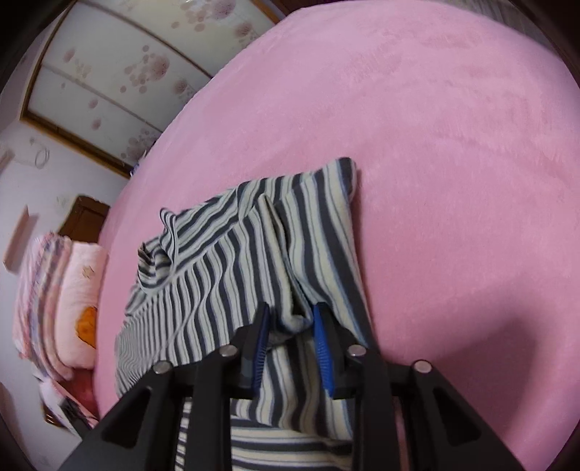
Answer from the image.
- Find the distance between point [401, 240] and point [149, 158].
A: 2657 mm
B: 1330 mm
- B
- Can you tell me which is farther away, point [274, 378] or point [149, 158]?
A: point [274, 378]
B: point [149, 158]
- B
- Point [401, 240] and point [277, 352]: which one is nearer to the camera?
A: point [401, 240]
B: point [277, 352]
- A
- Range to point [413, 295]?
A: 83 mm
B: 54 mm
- A
